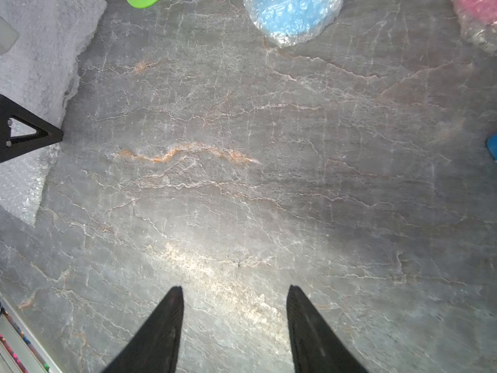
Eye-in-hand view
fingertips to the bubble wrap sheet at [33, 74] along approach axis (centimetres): 29
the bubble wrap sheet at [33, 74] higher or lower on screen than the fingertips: higher
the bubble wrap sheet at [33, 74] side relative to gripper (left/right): left
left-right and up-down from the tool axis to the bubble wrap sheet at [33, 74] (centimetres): 31 left, 8 up
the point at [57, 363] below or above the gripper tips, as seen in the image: below
